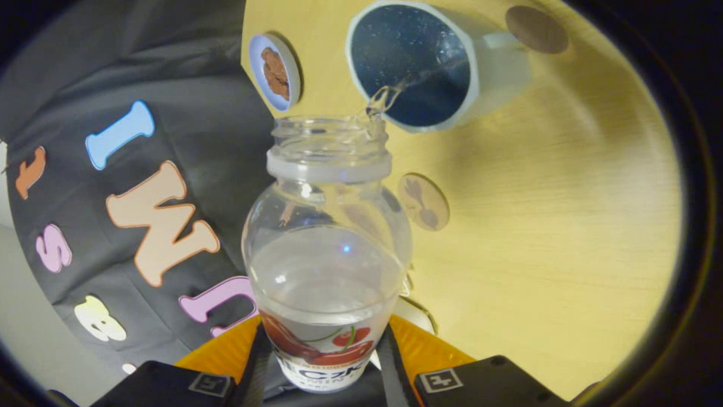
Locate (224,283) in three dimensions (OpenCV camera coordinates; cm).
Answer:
(-41.8, 28.0, 63.8)

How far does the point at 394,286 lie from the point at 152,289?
33.06 inches

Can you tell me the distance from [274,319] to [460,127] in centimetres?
23.0

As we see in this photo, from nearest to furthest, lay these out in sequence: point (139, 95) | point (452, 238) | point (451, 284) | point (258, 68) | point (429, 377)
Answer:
1. point (429, 377)
2. point (452, 238)
3. point (451, 284)
4. point (258, 68)
5. point (139, 95)

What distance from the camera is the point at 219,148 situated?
2.097 ft

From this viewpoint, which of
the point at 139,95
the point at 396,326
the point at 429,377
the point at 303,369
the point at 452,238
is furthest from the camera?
the point at 139,95

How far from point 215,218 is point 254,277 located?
2.222 feet

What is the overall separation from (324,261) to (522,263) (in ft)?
0.853

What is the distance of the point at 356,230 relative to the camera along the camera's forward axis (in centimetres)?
7.9

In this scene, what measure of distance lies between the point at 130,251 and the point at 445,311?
2.925 ft

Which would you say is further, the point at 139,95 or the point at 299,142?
the point at 139,95

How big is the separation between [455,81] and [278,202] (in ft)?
0.574

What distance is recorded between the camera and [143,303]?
1.643 ft

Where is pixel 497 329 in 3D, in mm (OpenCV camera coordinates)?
(241, 234, 319)

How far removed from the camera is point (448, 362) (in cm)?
7.9

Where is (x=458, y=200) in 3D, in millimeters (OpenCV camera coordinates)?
(115, -6, 279)

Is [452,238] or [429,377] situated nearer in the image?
[429,377]

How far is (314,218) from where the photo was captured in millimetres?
77

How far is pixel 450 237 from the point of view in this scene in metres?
0.323

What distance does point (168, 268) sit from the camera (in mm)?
558

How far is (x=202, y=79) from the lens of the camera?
0.595m

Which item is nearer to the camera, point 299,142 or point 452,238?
point 299,142

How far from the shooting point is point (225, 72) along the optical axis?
626mm
